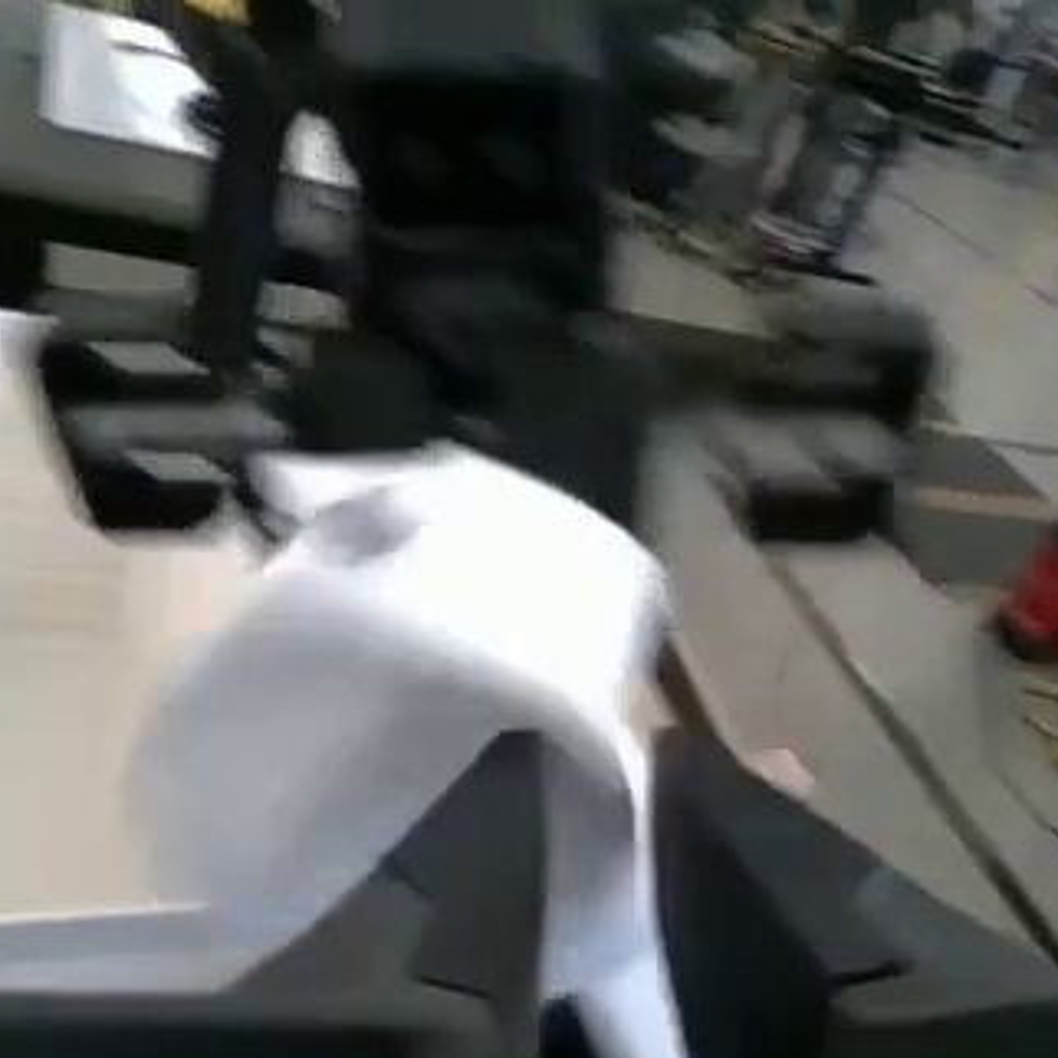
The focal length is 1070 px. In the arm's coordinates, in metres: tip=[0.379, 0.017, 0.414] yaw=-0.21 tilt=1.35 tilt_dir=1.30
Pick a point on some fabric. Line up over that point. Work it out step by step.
Fabric: at (405, 688)
Where the gripper would land: below the image
Error right in the image: about -0.020 m
Error up in the image: about 0.010 m
Image right, in the arm's axes = (cos(yaw), sin(yaw)) = (cos(-0.21), sin(-0.21)) = (0.978, -0.208)
Image up, in the arm's axes = (-sin(yaw), cos(yaw)) = (0.208, 0.978)
Move = error right * image right + error up * image up = -0.020 * (0.978, -0.208) + 0.010 * (0.208, 0.978) = (-0.017, 0.014) m
Target = tip + move = (0.379, 0.017) + (-0.017, 0.014) = (0.362, 0.031) m
Distance to move = sqrt((-0.017)^2 + 0.014^2) = 0.022 m
Lined up before moving (within 0.02 m)? 0.022 >= 0.02, so no
